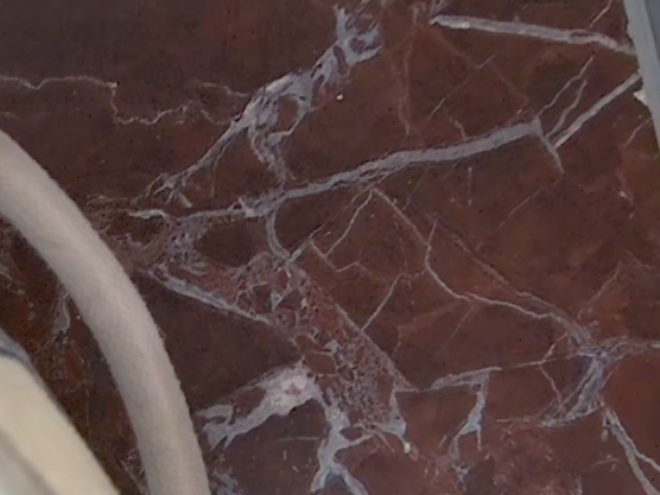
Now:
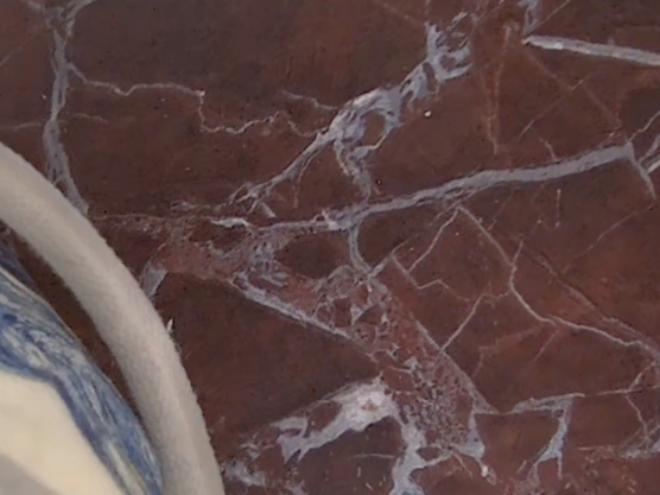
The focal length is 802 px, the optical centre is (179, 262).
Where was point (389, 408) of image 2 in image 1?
[313, 391]
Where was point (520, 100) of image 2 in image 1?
[430, 80]
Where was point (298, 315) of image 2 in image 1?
[219, 303]
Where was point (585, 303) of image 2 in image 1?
[499, 278]
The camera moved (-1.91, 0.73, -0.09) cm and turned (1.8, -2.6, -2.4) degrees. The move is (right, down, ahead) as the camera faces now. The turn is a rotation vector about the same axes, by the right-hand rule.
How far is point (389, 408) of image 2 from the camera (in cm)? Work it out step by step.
Same point in image 1: (313, 391)
Lens distortion: small, but non-square pixels can throw off triangulation
Depth ≈ 33.7 cm
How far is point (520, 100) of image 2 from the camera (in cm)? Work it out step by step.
Same point in image 1: (430, 80)
Lens distortion: small, but non-square pixels can throw off triangulation
Depth ≈ 33.1 cm
